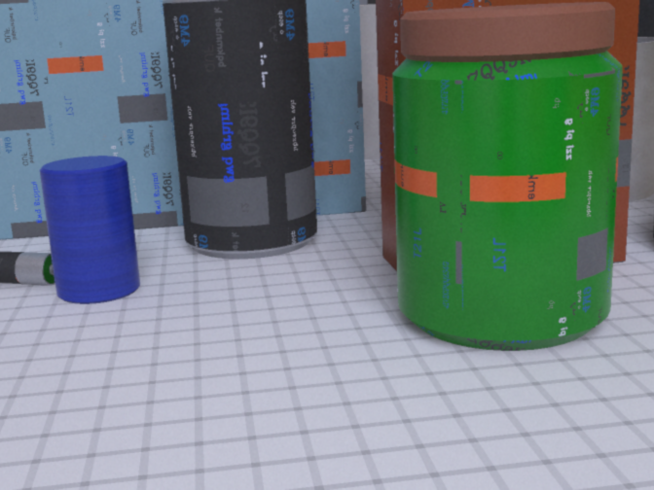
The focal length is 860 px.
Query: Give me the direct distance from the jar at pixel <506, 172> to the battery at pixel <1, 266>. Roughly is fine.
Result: 23 centimetres
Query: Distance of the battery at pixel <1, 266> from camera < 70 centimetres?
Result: yes
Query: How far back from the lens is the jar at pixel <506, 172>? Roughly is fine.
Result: 26 centimetres
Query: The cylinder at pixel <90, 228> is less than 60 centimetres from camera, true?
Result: yes
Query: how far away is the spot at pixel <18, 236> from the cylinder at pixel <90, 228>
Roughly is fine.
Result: 14 centimetres
